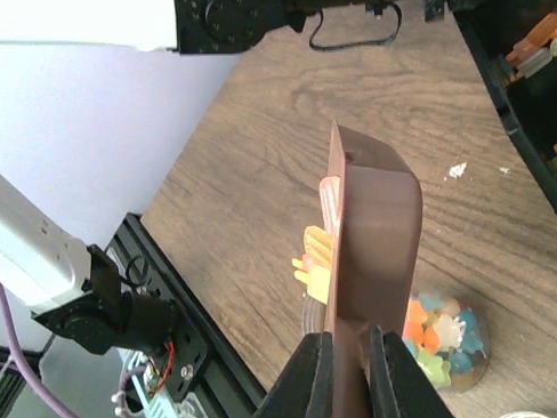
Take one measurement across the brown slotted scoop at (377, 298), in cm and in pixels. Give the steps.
Actual span ≈ 2.1 cm
Endpoints: (328, 297), (407, 299)
Apparent span = √((407 − 328)² + (299 − 297)²) = 79 px
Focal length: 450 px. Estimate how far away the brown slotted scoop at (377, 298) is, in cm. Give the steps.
Distance = focal length × actual span / apparent span = 450 × 2.1 / 79 = 12.0 cm
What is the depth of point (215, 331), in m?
0.490
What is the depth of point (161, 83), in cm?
73.7
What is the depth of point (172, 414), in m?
0.474
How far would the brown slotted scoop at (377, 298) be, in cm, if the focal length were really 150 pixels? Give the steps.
Distance = focal length × actual span / apparent span = 150 × 2.1 / 79 = 4.0 cm
